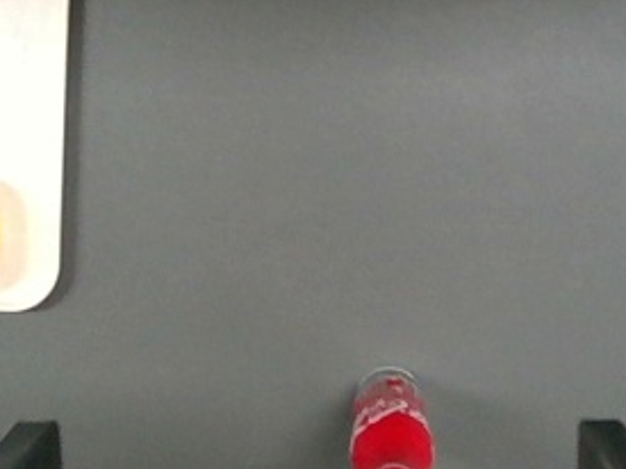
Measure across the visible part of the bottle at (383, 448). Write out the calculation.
True size ≈ 4.9 cm
Opposite edges: (351, 448), (433, 448)
Apparent size = 433 − 351 = 82 px
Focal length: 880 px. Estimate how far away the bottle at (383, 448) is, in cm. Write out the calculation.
Distance = focal length × true size / apparent size = 880 × 4.9 / 82 = 52.6 cm
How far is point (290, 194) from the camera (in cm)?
65.6
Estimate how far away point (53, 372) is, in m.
0.654
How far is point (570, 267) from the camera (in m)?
0.655
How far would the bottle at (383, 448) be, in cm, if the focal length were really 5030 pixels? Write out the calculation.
Distance = focal length × true size / apparent size = 5030 × 4.9 / 82 = 300.6 cm
